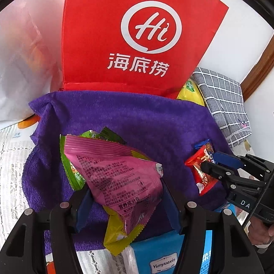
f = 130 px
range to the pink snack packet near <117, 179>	88 mm.
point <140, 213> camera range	88 mm.
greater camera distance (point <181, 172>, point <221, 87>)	Point <221, 87>.
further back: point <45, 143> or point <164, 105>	Point <164, 105>.
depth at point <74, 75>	161 mm.
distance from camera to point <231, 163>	171 mm.
